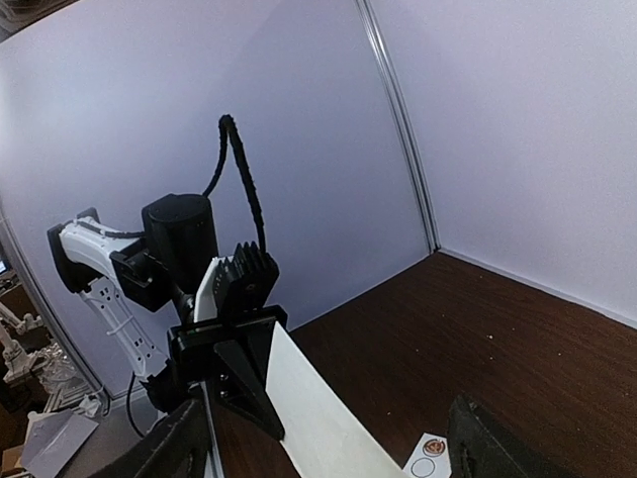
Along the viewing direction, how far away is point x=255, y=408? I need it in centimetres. 23.2
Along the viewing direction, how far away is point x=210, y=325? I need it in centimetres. 24.9
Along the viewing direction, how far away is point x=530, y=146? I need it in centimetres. 54.8
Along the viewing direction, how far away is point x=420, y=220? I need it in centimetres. 96.6
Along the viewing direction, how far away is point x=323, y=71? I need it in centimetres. 76.8
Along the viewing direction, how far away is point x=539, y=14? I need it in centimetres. 39.6
